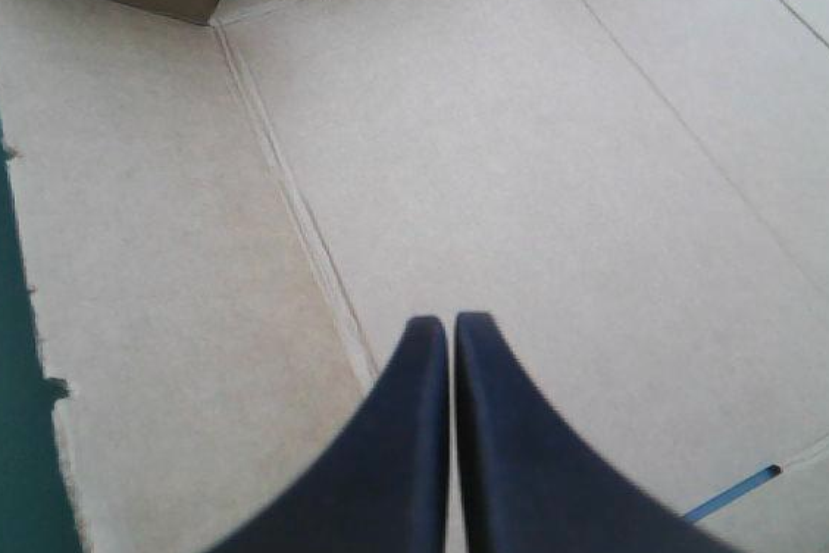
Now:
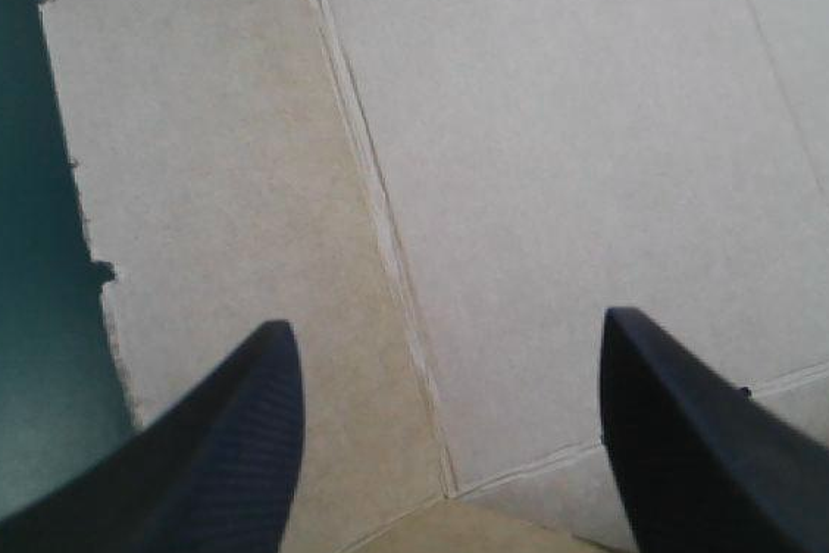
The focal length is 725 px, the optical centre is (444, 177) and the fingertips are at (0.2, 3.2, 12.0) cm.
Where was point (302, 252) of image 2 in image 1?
[271, 373]
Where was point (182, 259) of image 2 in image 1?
[142, 378]
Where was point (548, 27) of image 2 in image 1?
[493, 150]
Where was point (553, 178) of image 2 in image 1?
[522, 281]
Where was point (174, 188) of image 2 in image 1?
[133, 313]
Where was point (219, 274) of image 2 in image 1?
[182, 392]
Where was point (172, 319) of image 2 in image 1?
[129, 437]
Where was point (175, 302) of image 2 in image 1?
[133, 419]
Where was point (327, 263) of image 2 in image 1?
[298, 385]
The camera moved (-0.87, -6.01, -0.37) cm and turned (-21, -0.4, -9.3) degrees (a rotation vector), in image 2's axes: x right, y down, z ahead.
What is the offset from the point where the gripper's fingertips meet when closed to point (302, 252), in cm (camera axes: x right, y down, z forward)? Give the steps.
In image 1: (271, 373)
Lens distortion: small
With the camera's turn undone = (271, 373) rotated by (21, 0.4, 9.3) degrees = (273, 74)
Parallax in y = 74 - 252 = -178 px
Pixels from centre = 74 - 177 = -103 px
Depth = (focal length * move down - pixels from centre * move ahead) / parallax = (725 * (-6.01) - (-103) * (-0.37)) / (-178) = (-4357.25 - 38.11) / (-178) = -4395.36 / (-178) = 24.7 cm
Right of the camera = (x - centre x) * depth / focal length = (302 - 444) * 24.7 / 725 = -4.8 cm
Down from the camera = (y - centre y) * depth / focal length = (252 - 177) * 24.7 / 725 = 2.6 cm
Offset = (right, down, depth) - fingertips = (-4.8, 2.6, 24.7) - (0.2, 3.2, 12.0) = (-5.0, -0.6, 12.7) cm
Is that point where the fingertips would close? no
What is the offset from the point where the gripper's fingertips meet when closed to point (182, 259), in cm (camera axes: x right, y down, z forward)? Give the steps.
In image 1: (142, 378)
Lens distortion: small
With the camera's turn undone = (142, 378) rotated by (21, 0.4, 9.3) degrees = (148, 58)
Parallax in y = 58 - 259 = -201 px
Pixels from centre = 58 - 177 = -119 px
Depth = (focal length * move down - pixels from centre * move ahead) / parallax = (725 * (-6.01) - (-119) * (-0.37)) / (-201) = (-4357.25 - 44.03) / (-201) = -4401.28 / (-201) = 21.9 cm
Right of the camera = (x - centre x) * depth / focal length = (182 - 444) * 21.9 / 725 = -7.9 cm
Down from the camera = (y - centre y) * depth / focal length = (259 - 177) * 21.9 / 725 = 2.5 cm
Offset = (right, down, depth) - fingertips = (-7.9, 2.5, 21.9) - (0.2, 3.2, 12.0) = (-8.1, -0.7, 9.9) cm
Is that point where the fingertips would close? no
